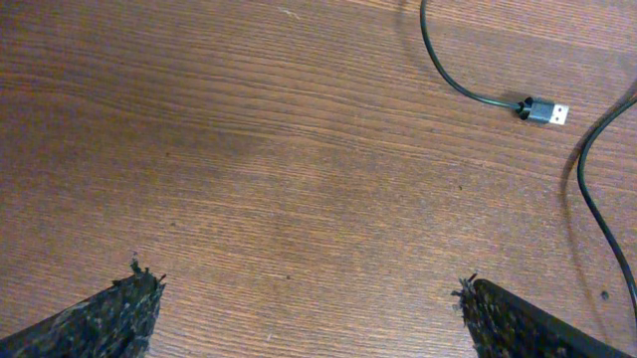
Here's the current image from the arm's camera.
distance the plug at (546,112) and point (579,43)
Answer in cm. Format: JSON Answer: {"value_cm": 7.2}
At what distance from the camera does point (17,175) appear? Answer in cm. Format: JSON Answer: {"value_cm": 18.6}
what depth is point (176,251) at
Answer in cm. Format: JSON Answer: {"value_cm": 18.4}
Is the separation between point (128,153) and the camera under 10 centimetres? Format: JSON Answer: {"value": false}
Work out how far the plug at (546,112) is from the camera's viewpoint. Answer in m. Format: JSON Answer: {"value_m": 0.209}
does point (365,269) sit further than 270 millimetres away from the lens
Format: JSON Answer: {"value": false}
